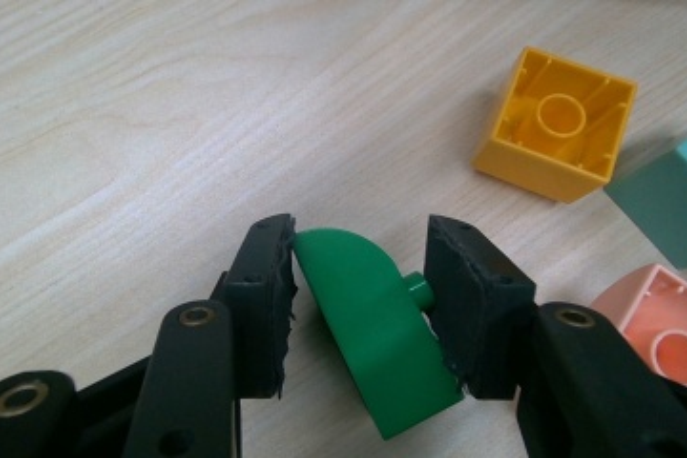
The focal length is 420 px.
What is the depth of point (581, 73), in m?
0.114
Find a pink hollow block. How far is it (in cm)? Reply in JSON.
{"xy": [670, 319], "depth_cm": 10.0}
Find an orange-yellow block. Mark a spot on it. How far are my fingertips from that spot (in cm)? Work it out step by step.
Where the fingertips would meet: at (359, 256), depth: about 11.4 cm
Orange-yellow block: at (550, 145), depth: about 11.3 cm
Forward = object depth - fingertip depth = 11.3 - 11.4 = -0.1 cm
Right of the fingertips: about 5.3 cm
Down from the fingertips: about -3.0 cm
Straight-line distance = sqrt(forward^2 + right^2 + down^2) = sqrt((-0.1)^2 + 5.3^2 + (-3.0)^2) = 6.1 cm
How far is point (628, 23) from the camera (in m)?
0.143
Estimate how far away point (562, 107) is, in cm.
11.5
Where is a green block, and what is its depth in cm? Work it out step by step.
Pixel: (390, 338)
Opposite edges: (336, 339), (431, 293)
Span in pixels = sqrt((431 - 336)^2 + (339 - 293)^2) = 106 px
True span: about 2.4 cm
Depth = focal length * true span / span in pixels = 420 * 2.4 / 106 = 9.5 cm
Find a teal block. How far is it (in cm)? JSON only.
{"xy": [670, 195], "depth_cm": 10.9}
